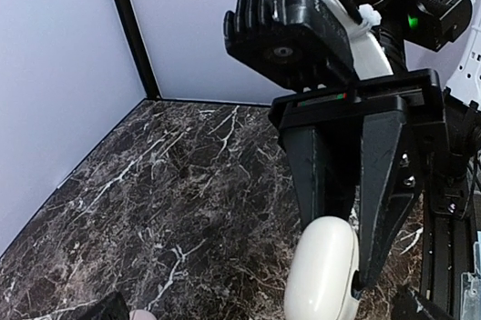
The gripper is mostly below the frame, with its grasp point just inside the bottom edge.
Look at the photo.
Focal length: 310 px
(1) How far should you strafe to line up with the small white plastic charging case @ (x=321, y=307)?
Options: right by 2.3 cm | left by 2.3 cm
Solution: right by 2.3 cm
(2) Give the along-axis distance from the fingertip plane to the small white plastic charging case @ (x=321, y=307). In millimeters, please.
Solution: 9 mm.
